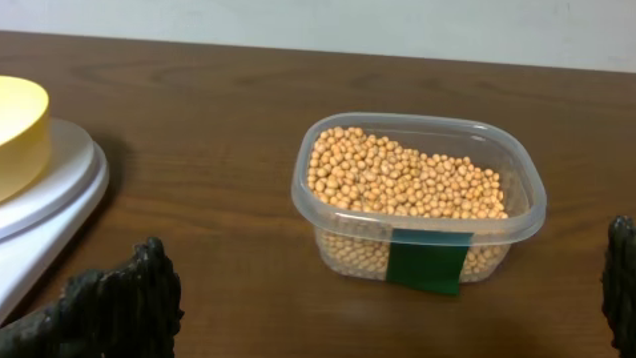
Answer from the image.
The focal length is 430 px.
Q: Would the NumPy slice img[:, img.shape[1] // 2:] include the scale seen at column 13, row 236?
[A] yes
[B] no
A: B
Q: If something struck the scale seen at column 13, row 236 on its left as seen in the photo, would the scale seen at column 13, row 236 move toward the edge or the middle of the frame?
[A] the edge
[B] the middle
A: B
